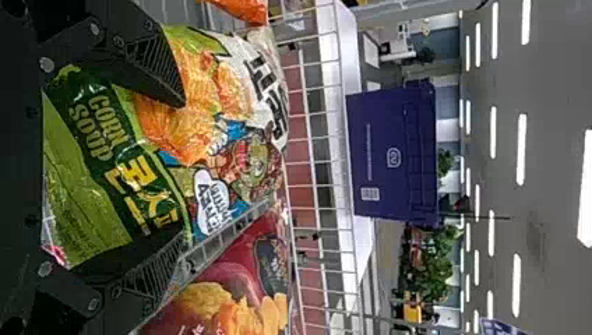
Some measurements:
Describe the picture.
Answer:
A robot gripper holds a snack bag beside a white wire rack with other snacks, with a plastic crate, plants and rows of ceiling lights in the background of a sideways view.
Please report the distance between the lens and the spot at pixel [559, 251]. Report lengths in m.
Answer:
about 3.951m
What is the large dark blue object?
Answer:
It is a plastic storage crate.
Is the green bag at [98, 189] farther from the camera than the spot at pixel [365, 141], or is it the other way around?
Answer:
the spot at pixel [365, 141]
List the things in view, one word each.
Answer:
gripper, snacks, rack, crate, plants, lights
